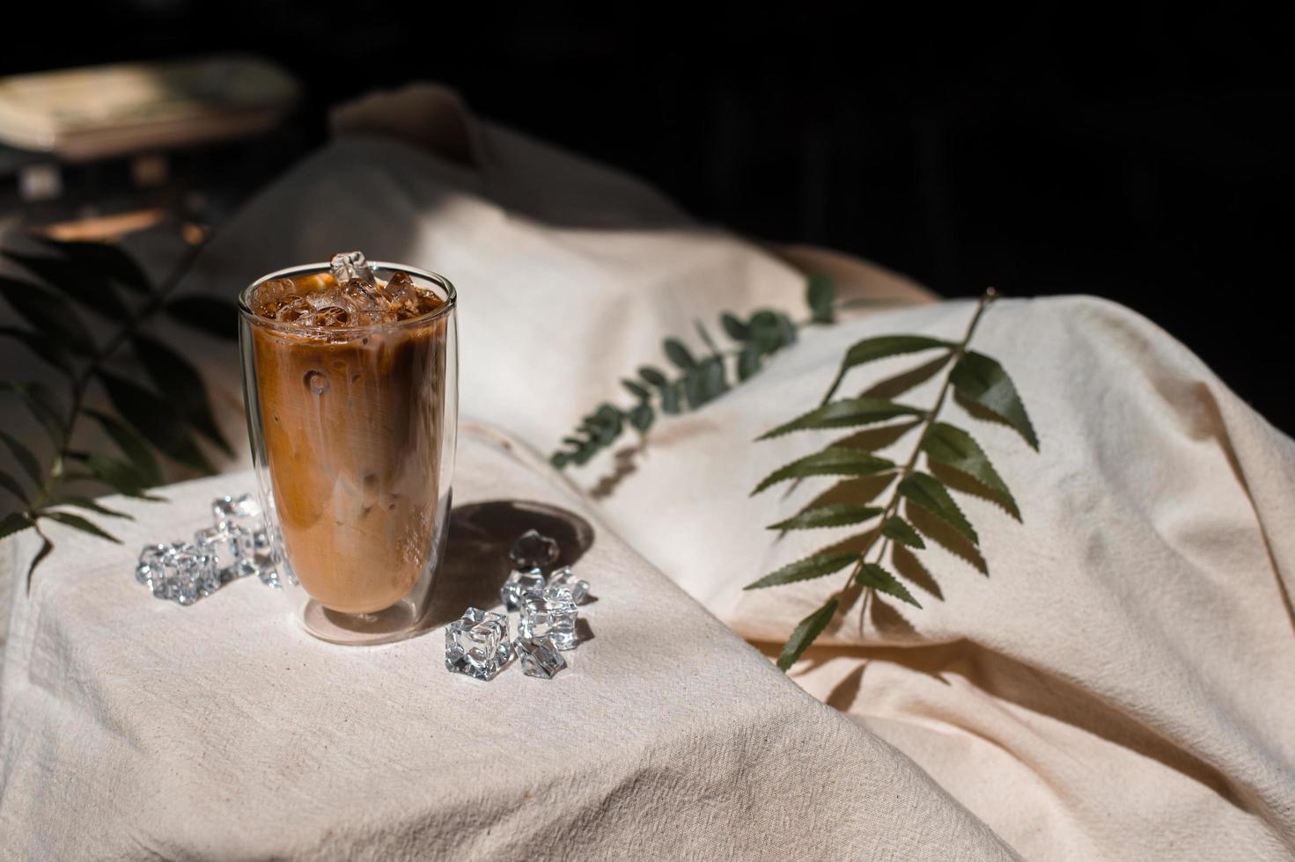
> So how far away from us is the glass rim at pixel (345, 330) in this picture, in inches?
Approximately 26.7 inches.
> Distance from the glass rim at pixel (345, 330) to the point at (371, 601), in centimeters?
Approximately 11.4 centimeters.
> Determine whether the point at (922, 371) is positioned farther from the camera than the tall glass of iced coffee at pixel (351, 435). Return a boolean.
True
